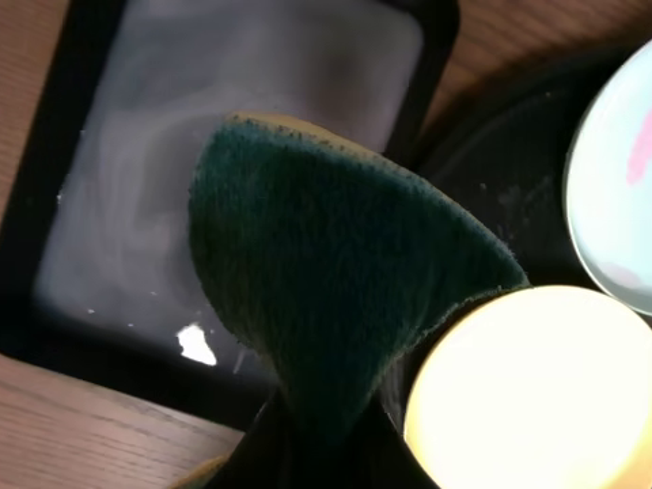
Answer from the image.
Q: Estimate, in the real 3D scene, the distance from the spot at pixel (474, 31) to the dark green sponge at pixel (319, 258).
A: 10.1in
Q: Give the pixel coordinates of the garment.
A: I can't find the garment in this picture.
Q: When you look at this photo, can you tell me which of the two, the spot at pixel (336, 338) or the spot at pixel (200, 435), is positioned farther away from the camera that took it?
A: the spot at pixel (200, 435)
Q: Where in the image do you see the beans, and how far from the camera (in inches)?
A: No beans in view, so I can't say.
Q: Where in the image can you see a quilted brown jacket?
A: I can't see the quilted brown jacket here.
